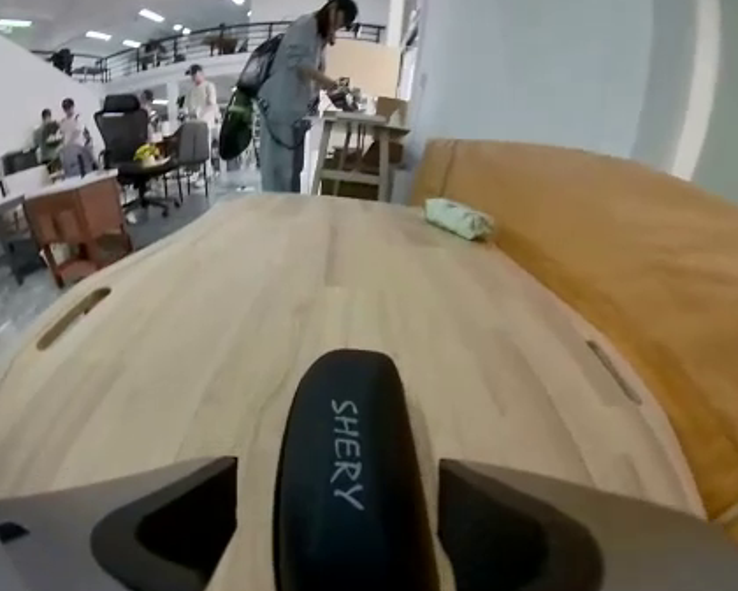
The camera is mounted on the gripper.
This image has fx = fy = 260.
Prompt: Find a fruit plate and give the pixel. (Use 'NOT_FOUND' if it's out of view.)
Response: NOT_FOUND

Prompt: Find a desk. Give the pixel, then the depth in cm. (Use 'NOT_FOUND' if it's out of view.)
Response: x=296, y=264, 35.1 centimetres

